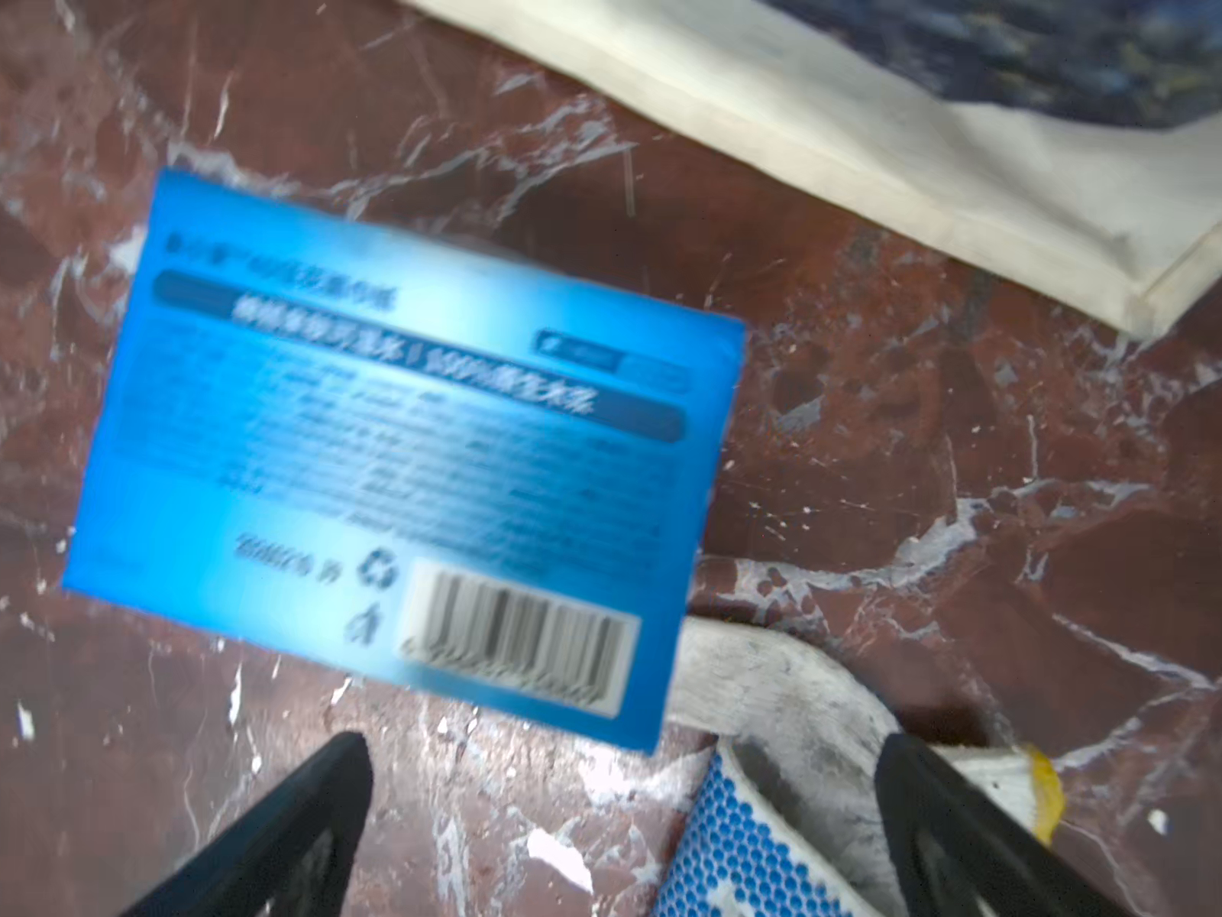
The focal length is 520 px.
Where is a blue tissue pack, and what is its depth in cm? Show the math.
Position in the image: (404, 466)
Edge pixels: (110, 382), (700, 538)
Span in pixels = sqrt((700 - 110)^2 + (538 - 382)^2) = 610 px
True span: about 12.9 cm
Depth = focal length * true span / span in pixels = 520 * 12.9 / 610 = 11.0 cm
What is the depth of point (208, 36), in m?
0.18
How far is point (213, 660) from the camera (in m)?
0.18
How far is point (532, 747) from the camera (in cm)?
17.6
